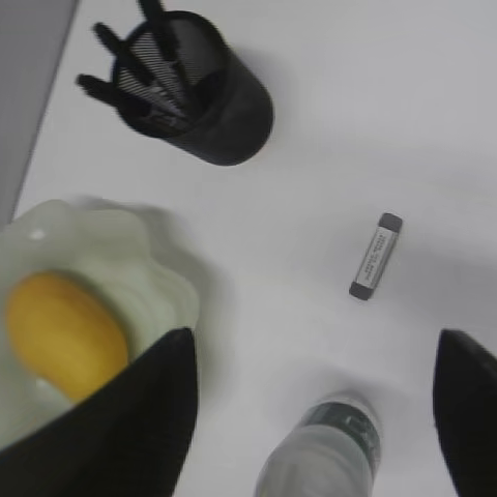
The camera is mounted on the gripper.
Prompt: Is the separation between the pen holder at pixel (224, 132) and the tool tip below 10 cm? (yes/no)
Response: No.

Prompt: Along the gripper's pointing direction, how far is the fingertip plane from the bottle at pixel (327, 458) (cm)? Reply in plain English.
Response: Along the tool axis, the bottle at pixel (327, 458) sits beyond the tool tip by 9.7 cm.

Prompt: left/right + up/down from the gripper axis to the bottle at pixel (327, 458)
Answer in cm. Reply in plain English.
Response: In the gripper frame, pointing the fingers straight at the bottle at pixel (327, 458) calls for a shift of 1.0 cm to the right and 12.0 cm down.

